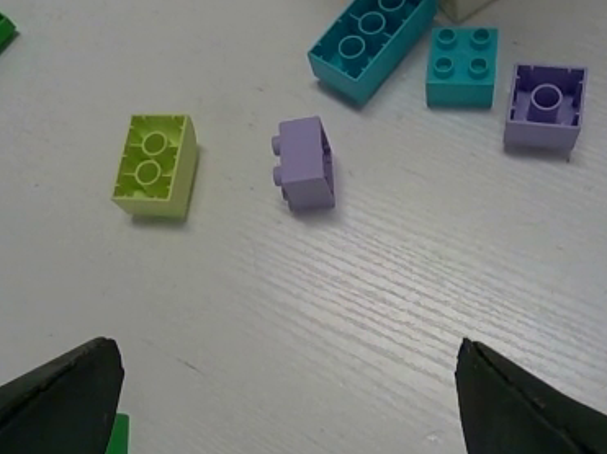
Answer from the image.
Query: After mirroring the image left-to-right, would the lilac brick at pixel (301,147) sit to the left or right of the small teal brick at pixel (462,62)?
Result: right
Query: If I exchange the positions of the lilac brick at pixel (301,147) and the green brick at pixel (159,159), which way does the green brick at pixel (159,159) travel in this photo, right or left?
Result: right
Query: Where should a highlight box go to cover the small teal brick at pixel (462,62), right or left?
Result: right
Query: If the photo is trimmed a little at a time from the top, which of the lilac brick at pixel (301,147) or the small teal brick at pixel (462,62) gets cut off first?
Result: the small teal brick
